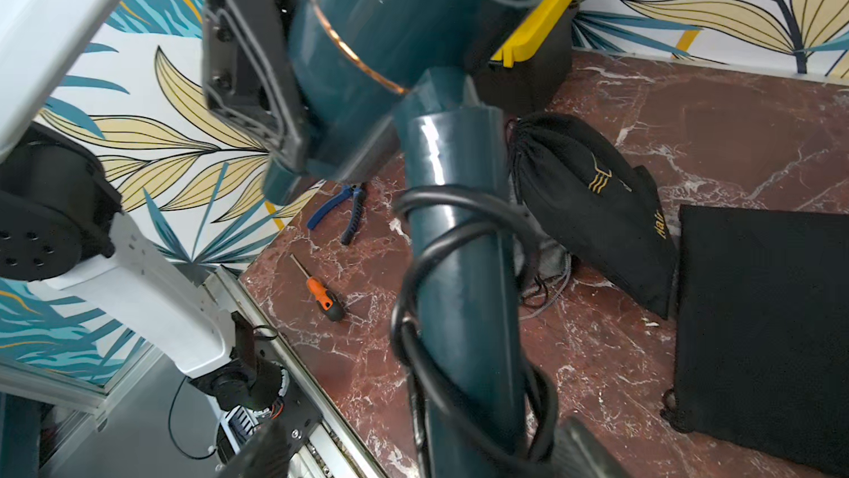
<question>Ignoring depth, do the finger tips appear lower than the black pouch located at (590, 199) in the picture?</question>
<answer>yes</answer>
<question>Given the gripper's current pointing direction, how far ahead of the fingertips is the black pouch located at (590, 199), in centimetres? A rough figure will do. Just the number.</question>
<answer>30</answer>
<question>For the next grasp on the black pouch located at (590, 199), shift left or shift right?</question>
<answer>right</answer>
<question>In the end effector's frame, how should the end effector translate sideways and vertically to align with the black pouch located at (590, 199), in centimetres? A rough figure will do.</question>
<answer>right by 18, down by 7</answer>
